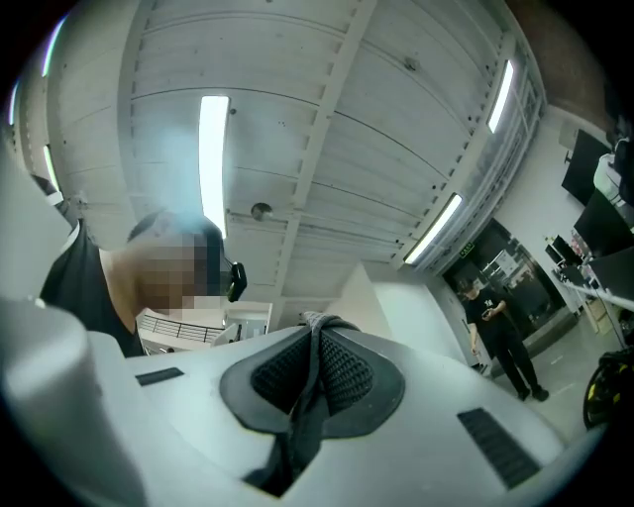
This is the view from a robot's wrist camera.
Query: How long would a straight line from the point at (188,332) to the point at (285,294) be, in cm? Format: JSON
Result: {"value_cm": 726.1}
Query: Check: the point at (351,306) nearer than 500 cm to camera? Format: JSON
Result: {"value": true}
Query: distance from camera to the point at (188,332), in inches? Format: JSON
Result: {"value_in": 223.2}
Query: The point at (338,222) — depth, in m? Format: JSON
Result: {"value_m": 1.979}
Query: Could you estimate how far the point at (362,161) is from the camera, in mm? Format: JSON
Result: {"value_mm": 1461}
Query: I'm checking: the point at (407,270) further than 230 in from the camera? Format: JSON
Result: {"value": false}
